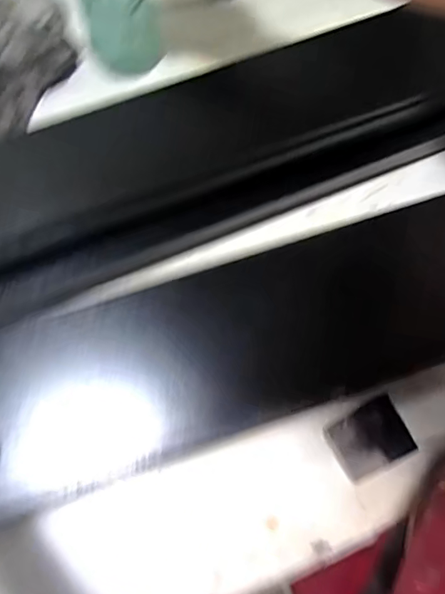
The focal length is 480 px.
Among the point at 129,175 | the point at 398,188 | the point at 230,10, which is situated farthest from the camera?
the point at 230,10

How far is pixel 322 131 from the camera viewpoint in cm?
44.4

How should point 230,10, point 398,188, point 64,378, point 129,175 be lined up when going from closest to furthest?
1. point 129,175
2. point 64,378
3. point 398,188
4. point 230,10

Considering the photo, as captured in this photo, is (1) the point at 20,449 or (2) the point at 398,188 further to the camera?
(2) the point at 398,188

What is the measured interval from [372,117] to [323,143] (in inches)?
1.97

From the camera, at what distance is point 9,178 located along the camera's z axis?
39.0 cm

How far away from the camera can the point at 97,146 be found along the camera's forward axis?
1.358 ft

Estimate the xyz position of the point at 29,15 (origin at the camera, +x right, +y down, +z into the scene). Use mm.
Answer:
(-231, -337, 560)

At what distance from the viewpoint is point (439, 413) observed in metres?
0.482

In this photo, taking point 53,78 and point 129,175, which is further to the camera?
point 53,78

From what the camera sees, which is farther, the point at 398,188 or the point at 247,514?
the point at 398,188

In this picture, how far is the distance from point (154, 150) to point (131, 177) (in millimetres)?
32

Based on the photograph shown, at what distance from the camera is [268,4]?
59.7cm

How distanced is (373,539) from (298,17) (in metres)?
0.588

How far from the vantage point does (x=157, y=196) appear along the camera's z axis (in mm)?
423

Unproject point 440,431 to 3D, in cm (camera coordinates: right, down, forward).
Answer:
(21.0, 12.9, 47.6)

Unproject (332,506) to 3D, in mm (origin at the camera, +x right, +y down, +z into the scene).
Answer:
(98, 189, 443)

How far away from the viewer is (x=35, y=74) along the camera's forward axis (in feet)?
1.770

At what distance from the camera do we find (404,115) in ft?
1.525

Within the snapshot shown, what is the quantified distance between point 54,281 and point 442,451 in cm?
40.3

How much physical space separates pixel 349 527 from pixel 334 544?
0.065 feet

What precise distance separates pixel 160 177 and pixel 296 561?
356 millimetres

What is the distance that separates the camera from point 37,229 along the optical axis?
400 millimetres
